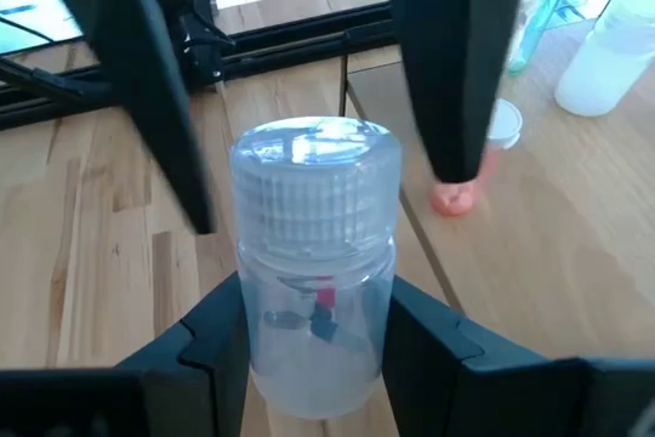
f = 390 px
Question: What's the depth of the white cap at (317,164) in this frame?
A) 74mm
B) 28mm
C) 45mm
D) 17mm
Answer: A

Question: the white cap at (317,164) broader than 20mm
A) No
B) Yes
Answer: B

